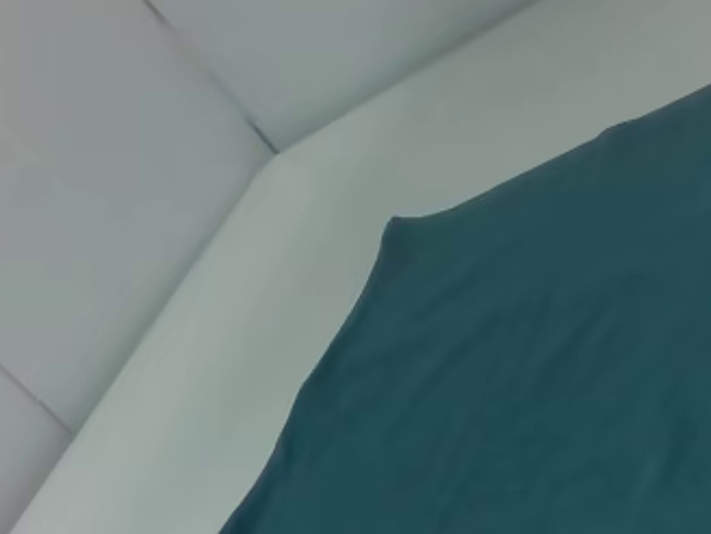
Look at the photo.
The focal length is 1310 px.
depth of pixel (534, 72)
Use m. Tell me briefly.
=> About 0.963 meters from the camera.
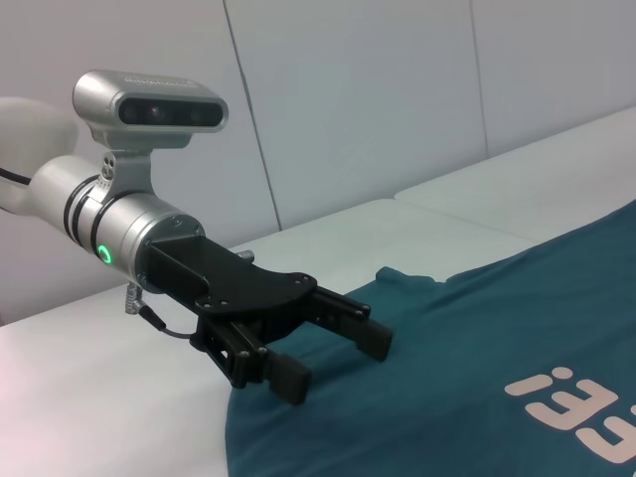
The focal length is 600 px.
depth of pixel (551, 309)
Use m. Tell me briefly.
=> About 0.515 meters from the camera.
